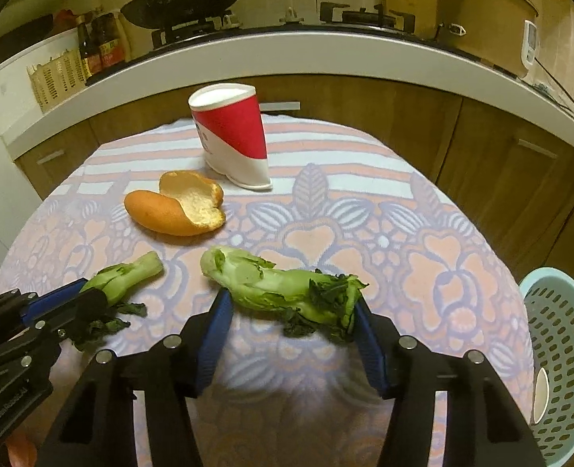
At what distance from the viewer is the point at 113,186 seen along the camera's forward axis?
217 millimetres

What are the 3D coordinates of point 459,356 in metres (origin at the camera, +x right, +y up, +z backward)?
(0.100, -0.071, -0.103)

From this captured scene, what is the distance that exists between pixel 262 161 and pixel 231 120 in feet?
0.127

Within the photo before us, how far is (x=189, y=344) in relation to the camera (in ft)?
0.246

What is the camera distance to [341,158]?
0.684ft

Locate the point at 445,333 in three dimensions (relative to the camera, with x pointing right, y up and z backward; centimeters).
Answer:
(9.3, -5.9, -11.3)

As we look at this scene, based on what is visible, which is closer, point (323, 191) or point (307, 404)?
point (307, 404)

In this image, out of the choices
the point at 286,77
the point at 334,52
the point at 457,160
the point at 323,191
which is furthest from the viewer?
the point at 457,160

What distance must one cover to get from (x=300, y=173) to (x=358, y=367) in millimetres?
152

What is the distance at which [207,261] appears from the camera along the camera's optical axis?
0.122m

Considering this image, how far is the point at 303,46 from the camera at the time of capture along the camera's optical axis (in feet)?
0.695

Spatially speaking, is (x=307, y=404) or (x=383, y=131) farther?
(x=383, y=131)

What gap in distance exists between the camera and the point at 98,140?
0.323 meters

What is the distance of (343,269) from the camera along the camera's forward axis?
0.143 metres

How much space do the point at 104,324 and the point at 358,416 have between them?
15.4 centimetres

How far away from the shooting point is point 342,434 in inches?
3.37

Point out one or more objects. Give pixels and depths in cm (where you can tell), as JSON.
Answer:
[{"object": "torn bread roll", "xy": [177, 211], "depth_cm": 14.5}, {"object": "light blue perforated basket", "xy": [563, 335]}, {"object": "tilted red-and-white paper cup", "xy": [236, 143], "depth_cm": 16.4}, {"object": "larger pale-green bok choy stalk", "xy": [276, 287], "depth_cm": 10.7}]

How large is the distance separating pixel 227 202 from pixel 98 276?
0.113 meters
